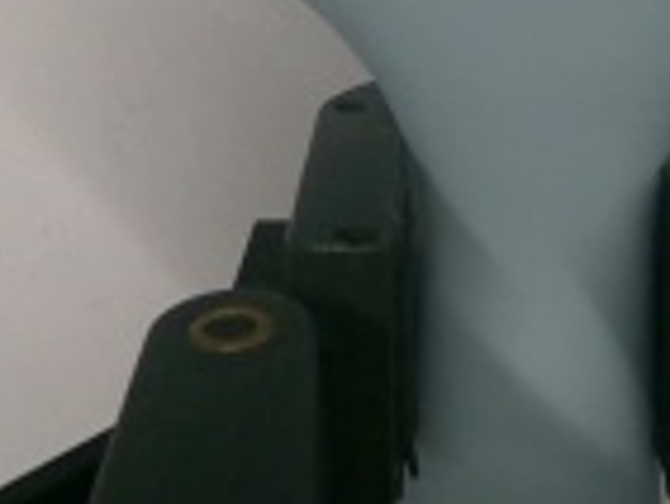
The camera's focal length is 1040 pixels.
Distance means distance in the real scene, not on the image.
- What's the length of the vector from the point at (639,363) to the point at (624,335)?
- roughly 0.003 m
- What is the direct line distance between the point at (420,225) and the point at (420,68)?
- roughly 0.014 m
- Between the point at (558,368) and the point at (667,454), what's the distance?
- roughly 0.011 m
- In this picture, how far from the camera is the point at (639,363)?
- roughly 0.088 m
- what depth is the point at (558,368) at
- roughly 0.086 m
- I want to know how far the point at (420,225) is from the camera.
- roughly 0.089 m
